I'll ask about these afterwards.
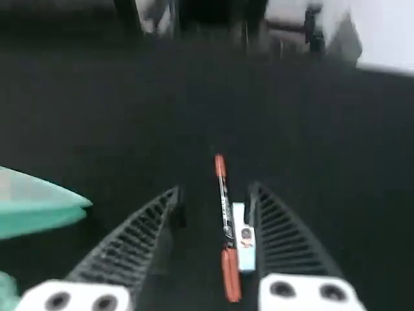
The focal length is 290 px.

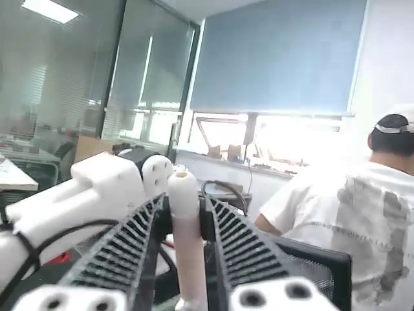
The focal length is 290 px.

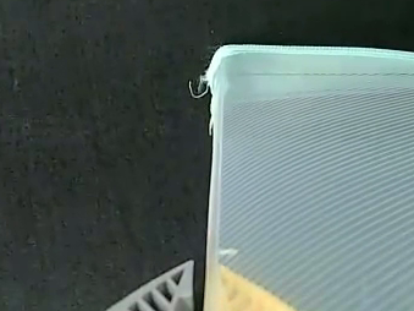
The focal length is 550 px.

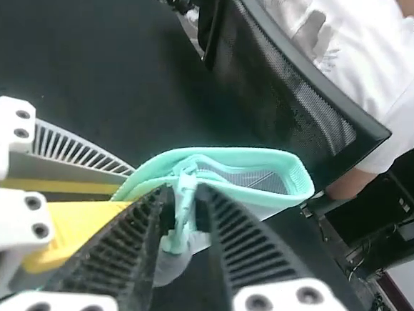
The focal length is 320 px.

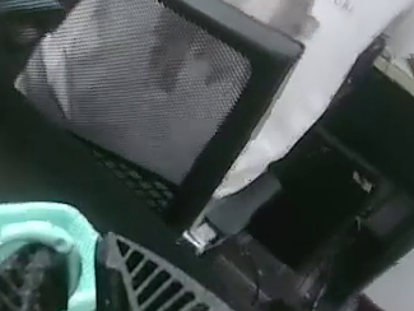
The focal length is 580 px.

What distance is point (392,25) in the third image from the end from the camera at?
247 mm.

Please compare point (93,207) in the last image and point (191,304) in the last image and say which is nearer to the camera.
Point (191,304) in the last image.

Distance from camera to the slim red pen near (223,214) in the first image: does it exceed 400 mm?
Nope.

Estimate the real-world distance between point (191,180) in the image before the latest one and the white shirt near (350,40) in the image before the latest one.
592 mm.

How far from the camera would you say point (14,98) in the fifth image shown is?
554 mm.

